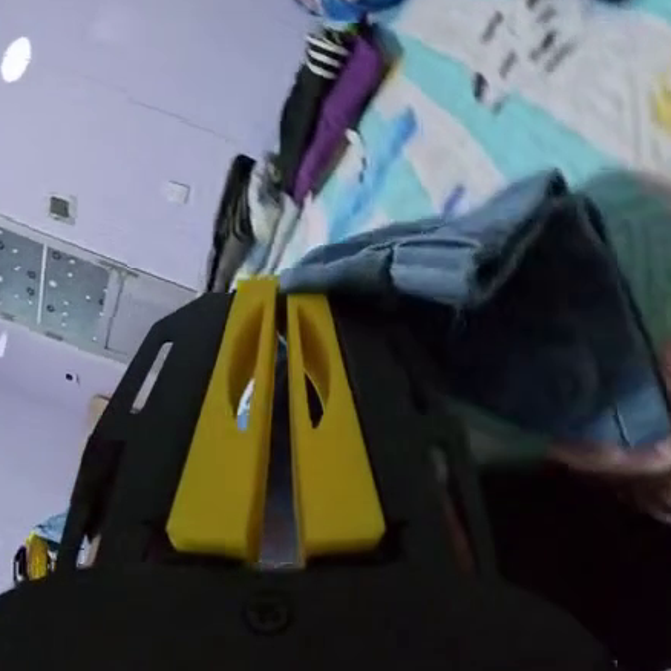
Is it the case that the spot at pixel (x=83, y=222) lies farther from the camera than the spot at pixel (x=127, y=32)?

yes

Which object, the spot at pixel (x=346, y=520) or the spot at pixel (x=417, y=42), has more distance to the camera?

the spot at pixel (x=417, y=42)

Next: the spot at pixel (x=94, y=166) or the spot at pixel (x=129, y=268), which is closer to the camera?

the spot at pixel (x=94, y=166)

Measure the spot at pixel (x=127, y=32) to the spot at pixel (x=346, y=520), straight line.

1746 mm

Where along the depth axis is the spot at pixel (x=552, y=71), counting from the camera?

255 mm

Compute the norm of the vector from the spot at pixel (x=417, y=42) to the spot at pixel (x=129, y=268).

1833 mm

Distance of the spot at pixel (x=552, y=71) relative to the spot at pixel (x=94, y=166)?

1823 mm

